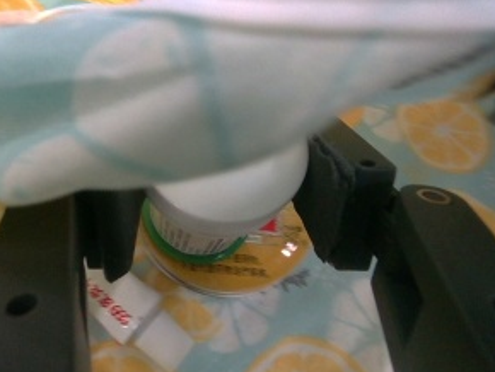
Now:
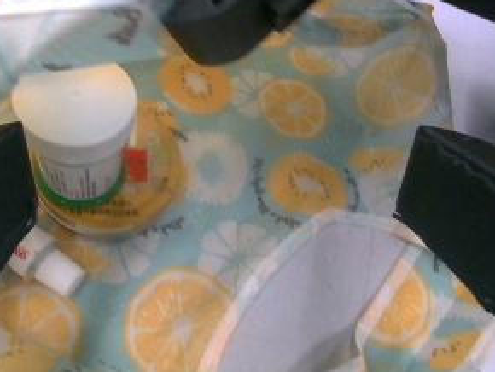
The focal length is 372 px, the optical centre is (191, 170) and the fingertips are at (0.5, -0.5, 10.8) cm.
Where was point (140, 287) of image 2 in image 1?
[256, 360]
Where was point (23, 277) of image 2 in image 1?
[120, 342]
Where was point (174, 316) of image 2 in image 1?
out of view
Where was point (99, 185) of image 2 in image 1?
[227, 243]
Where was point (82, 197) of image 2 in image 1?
[203, 253]
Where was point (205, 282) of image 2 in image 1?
[337, 361]
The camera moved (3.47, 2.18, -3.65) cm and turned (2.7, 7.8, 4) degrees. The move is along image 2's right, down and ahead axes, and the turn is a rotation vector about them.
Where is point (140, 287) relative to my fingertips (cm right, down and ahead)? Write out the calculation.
Match in image 1: (256, 360)
Lens distortion: small
Without the rotation = (256, 360) rotated by (-2.7, -7.8, -4) degrees = (219, 376)
Parallax in y = 376 - 287 = 89 px
Pixels from centre = 376 - 170 = 206 px
Depth = (focal length × move down - pixels from centre × move ahead) / parallax = (372 × 2.18 - 206 × (-3.65)) / 89 = (810.96 - (-751.9)) / 89 = 1562.86 / 89 = 17.6 cm
Right of the camera = (x - centre x) × depth / focal length = (140 - 191) × 17.6 / 372 = -2.4 cm
Down from the camera = (y - centre y) × depth / focal length = (287 - 170) × 17.6 / 372 = 5.5 cm
From the fingertips = (right, down, depth) - fingertips = (-2.4, 5.5, 17.6) - (0.5, -0.5, 10.8) = (-2.9, 6.0, 6.8) cm
Would closing now pinch that exact spot? no
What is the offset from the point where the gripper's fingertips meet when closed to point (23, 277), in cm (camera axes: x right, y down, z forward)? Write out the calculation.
Match in image 1: (120, 342)
Lens distortion: small
Without the rotation = (120, 342) rotated by (-2.7, -7.8, -4) degrees = (77, 377)
Parallax in y = 377 - 277 = 100 px
Pixels from centre = 377 - 170 = 207 px
Depth = (focal length × move down - pixels from centre × move ahead) / parallax = (372 × 2.18 - 207 × (-3.65)) / 100 = (810.96 - (-755.55)) / 100 = 1566.51 / 100 = 15.7 cm
Right of the camera = (x - centre x) × depth / focal length = (23 - 191) × 15.7 / 372 = -7.1 cm
Down from the camera = (y - centre y) × depth / focal length = (277 - 170) × 15.7 / 372 = 4.5 cm
From the fingertips = (right, down, depth) - fingertips = (-7.1, 4.5, 15.7) - (0.5, -0.5, 10.8) = (-7.6, 5.0, 4.9) cm
Would closing now pinch that exact spot? no
